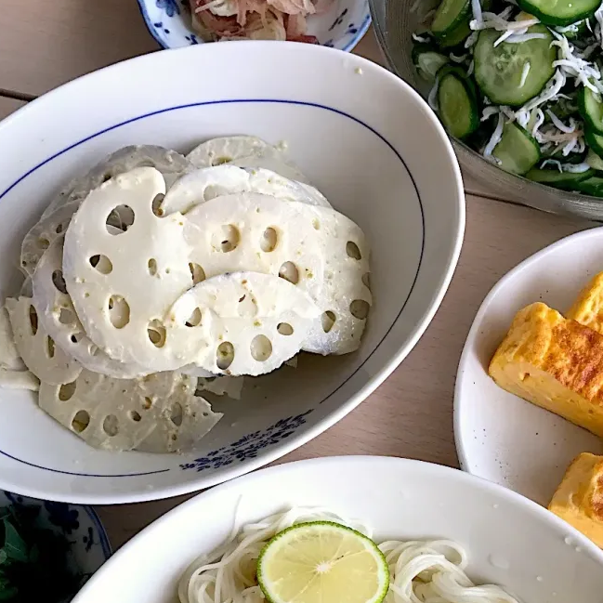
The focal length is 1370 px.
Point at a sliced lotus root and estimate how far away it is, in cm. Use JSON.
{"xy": [127, 268], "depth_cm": 39.9}
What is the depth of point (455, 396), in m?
0.457
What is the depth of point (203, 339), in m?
0.403
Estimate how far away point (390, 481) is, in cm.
40.5
